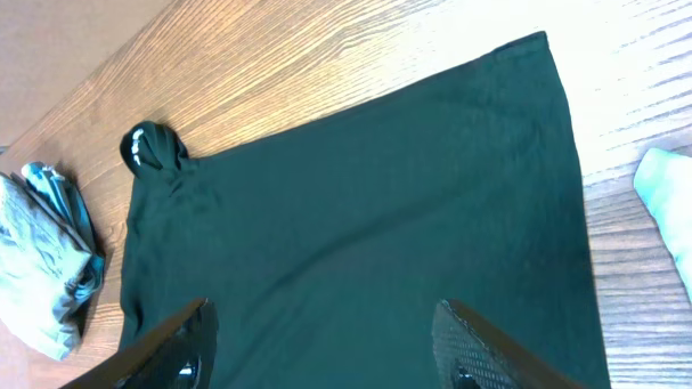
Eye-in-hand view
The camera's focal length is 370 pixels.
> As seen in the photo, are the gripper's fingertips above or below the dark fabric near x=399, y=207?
below
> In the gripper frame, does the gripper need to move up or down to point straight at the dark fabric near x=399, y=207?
down
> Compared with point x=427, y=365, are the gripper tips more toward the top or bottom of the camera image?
top
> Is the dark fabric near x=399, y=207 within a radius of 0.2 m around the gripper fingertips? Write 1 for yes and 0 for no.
0
